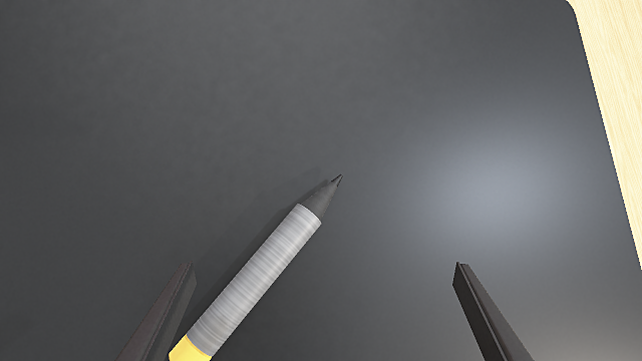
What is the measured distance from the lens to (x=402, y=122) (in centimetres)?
22.6

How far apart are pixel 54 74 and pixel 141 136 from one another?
0.174 feet

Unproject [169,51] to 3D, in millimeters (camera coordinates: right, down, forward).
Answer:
(-81, -69, 209)

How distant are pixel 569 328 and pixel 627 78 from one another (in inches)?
53.48

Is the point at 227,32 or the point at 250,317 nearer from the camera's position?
the point at 250,317

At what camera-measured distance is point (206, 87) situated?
20.9cm

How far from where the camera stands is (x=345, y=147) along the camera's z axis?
0.712 feet

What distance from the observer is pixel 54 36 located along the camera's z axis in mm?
200

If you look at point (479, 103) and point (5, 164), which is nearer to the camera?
point (5, 164)

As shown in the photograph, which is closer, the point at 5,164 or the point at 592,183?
the point at 5,164

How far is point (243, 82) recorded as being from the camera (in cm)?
21.4

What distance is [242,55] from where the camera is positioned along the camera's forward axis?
21.7 centimetres

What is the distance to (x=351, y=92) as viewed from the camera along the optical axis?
224 mm

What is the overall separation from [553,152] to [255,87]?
184 millimetres

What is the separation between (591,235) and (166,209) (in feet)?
0.80

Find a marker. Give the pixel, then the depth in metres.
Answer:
(254, 279), 0.179 metres

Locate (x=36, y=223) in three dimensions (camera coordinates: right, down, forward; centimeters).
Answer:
(-13.2, 2.0, 18.2)

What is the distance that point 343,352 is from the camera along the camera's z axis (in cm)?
19.5
